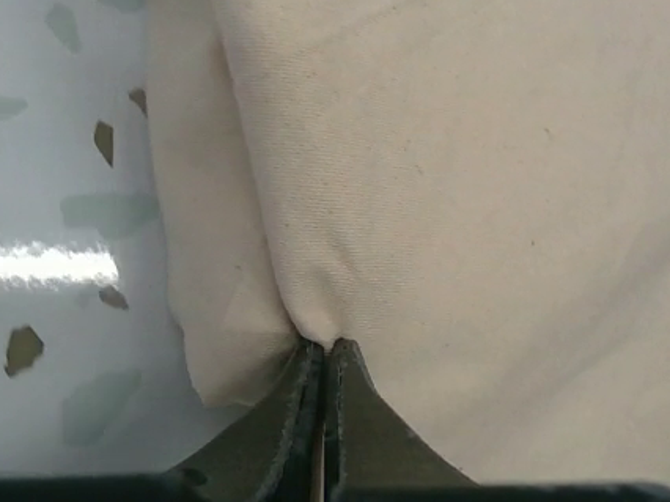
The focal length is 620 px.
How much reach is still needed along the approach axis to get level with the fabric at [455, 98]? 6.9 centimetres ahead.
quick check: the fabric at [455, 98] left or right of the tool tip From what I can see, right.
